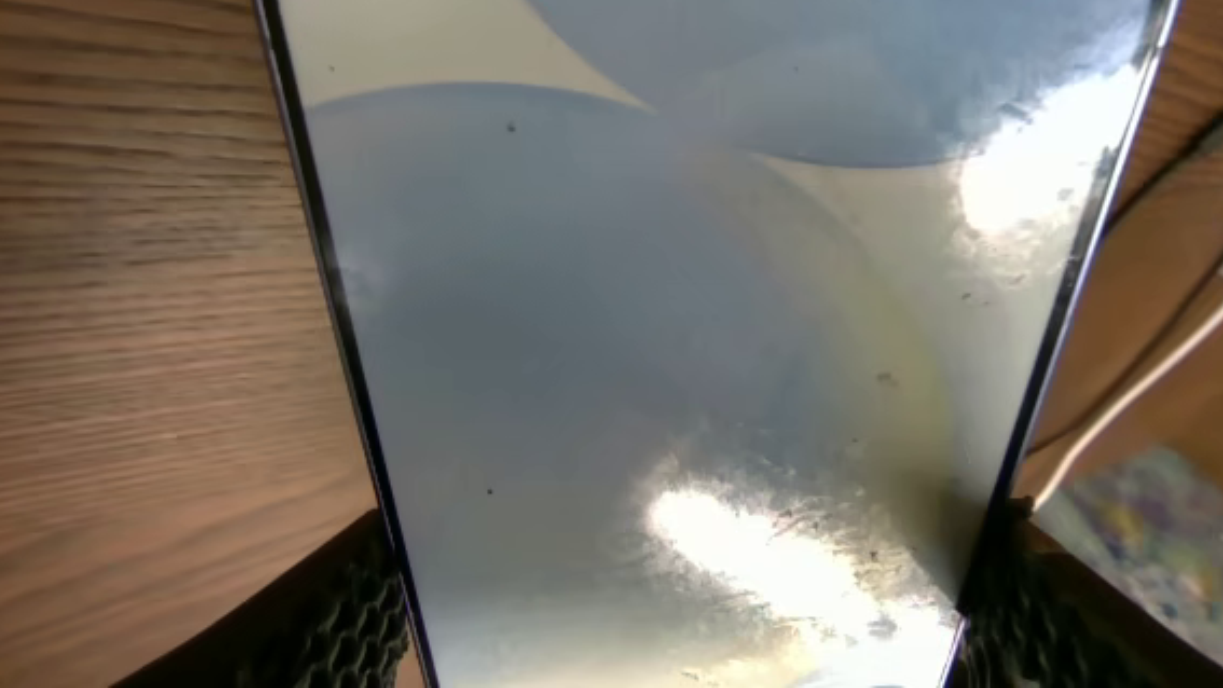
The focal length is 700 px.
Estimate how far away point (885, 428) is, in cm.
7.7
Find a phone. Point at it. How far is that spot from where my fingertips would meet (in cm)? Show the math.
Where the fingertips would meet: pixel (654, 548), depth ≈ 9.5 cm
Phone: pixel (710, 147), depth ≈ 6.3 cm
Ahead = object depth − fingertip depth = 6.3 − 9.5 = -3.2 cm
Right of the fingertips ≈ 0.5 cm
Down from the fingertips ≈ -4.8 cm
Straight-line distance = √(ahead² + right² + down²) = √((-3.2)² + 0.5² + (-4.8)²) = 5.8 cm
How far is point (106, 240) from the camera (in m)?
0.138
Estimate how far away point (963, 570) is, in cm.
8.7
